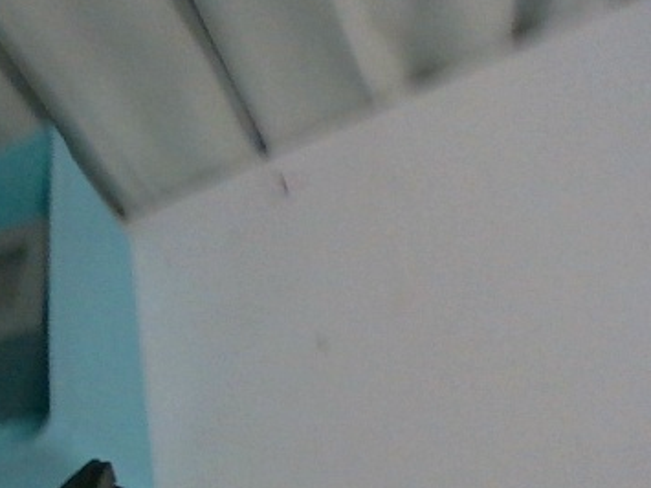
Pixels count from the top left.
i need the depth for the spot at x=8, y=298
408 mm.
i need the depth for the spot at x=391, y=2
491 mm.
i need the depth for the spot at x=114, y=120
477 mm.
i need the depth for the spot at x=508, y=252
421 mm.
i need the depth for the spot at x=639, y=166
431 mm.
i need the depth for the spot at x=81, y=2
419 mm.
